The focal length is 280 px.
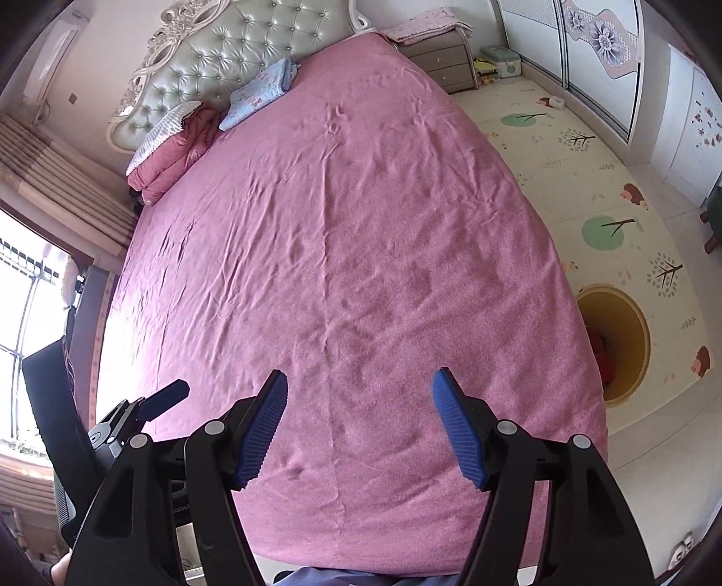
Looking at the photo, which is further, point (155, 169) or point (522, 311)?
point (155, 169)

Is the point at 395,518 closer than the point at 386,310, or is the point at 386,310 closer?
the point at 395,518

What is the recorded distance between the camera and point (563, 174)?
86.0cm

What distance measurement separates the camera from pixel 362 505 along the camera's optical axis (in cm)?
32.0

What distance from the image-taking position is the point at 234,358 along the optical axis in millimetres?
531

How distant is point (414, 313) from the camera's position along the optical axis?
0.403 metres

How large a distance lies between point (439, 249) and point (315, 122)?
0.667m

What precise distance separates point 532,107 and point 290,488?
1.895m

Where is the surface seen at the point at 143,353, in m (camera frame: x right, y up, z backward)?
(-0.769, -0.181, -0.756)

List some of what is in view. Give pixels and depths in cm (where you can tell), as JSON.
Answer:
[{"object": "blue pillow", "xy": [262, 93], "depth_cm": 109.1}, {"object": "yellow round bin", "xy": [627, 343]}, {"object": "dark chair", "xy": [713, 218]}, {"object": "nightstand", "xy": [442, 63]}]

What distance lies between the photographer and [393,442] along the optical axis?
341mm

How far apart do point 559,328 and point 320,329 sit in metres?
0.373

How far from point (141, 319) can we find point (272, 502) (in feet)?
3.010

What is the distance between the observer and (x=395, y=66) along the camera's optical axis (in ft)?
2.391

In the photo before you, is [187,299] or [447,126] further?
[187,299]

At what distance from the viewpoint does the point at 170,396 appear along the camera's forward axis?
19.4 centimetres

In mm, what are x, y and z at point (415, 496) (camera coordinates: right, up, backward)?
(74, -259, -298)

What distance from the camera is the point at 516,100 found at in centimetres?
109.8
